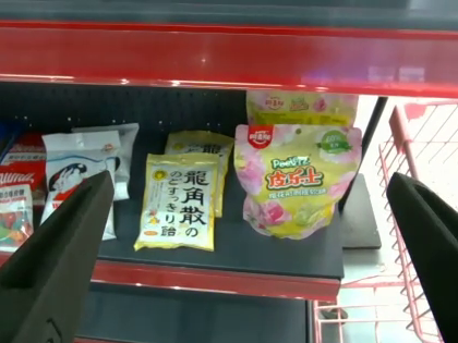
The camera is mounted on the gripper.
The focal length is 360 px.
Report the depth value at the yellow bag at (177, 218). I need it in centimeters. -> 60.9
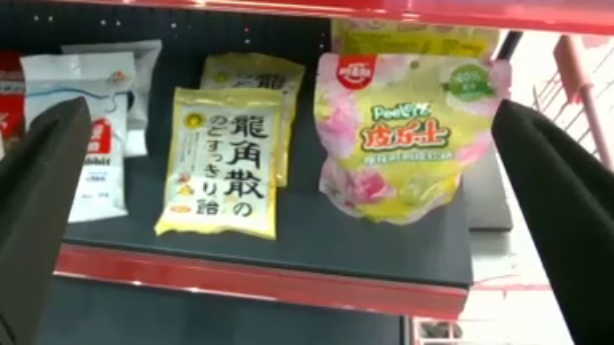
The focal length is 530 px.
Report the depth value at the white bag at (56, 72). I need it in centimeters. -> 64.5
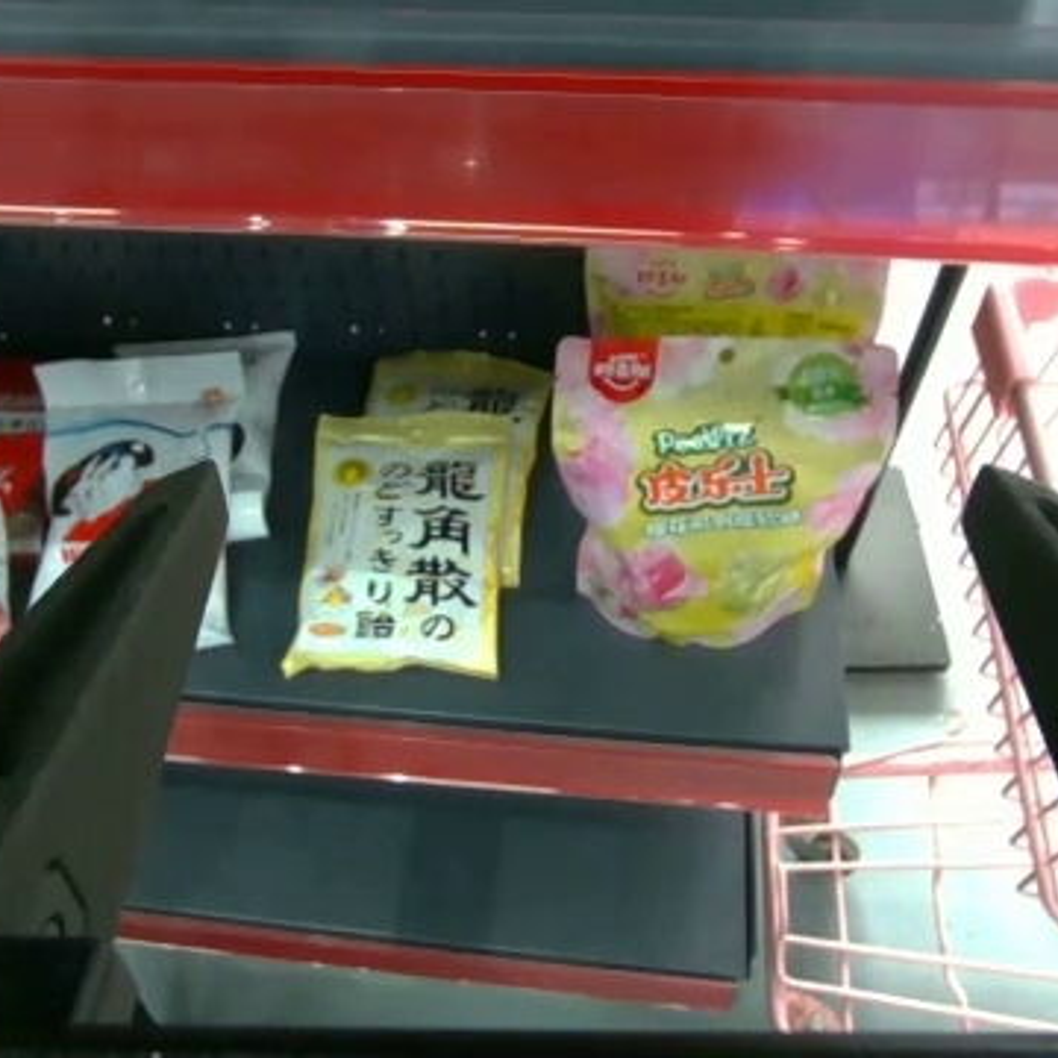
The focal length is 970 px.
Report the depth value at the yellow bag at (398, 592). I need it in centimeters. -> 60.8
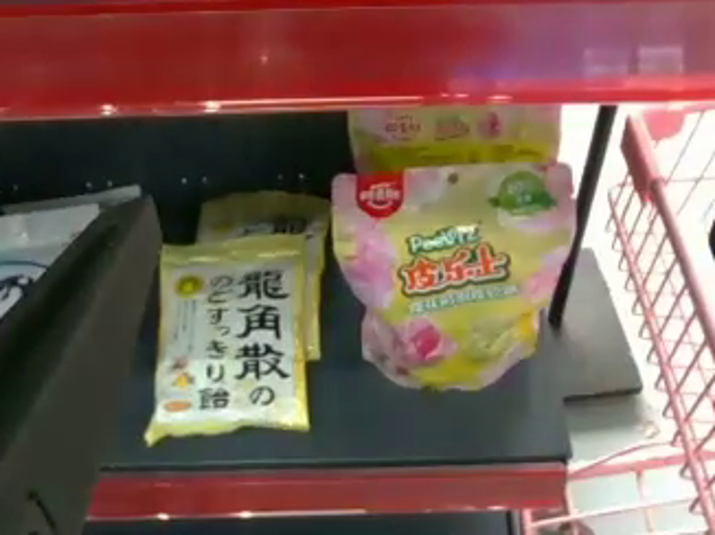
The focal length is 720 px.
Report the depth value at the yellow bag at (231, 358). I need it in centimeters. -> 61.1
